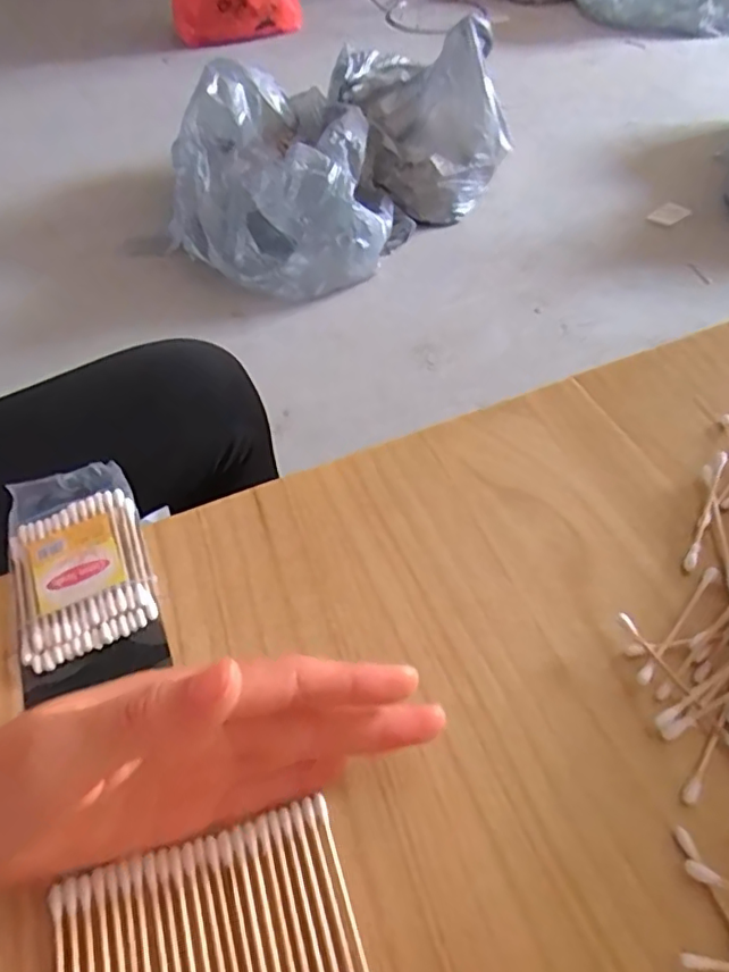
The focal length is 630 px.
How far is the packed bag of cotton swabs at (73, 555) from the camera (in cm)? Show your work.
Edge pixels: (57, 473), (92, 652)
Actual span ≈ 8.9 cm
Span in pixels = √((92 - 57)² + (652 - 473)²) = 182 px
Distance = focal length × actual span / span in pixels = 630 × 8.9 / 182 = 30.8 cm
